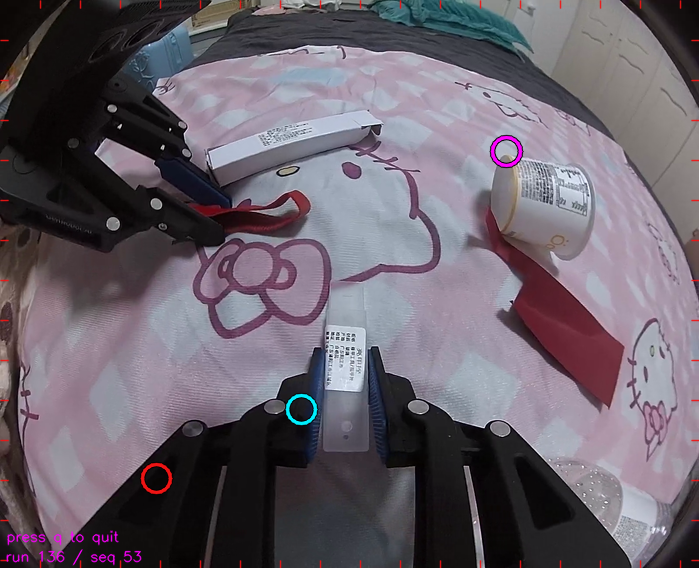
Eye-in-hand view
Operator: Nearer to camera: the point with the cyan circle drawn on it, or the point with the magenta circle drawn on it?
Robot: point with the cyan circle drawn on it
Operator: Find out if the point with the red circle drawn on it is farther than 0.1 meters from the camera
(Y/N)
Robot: N.
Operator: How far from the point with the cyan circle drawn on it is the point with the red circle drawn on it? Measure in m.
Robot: 0.051
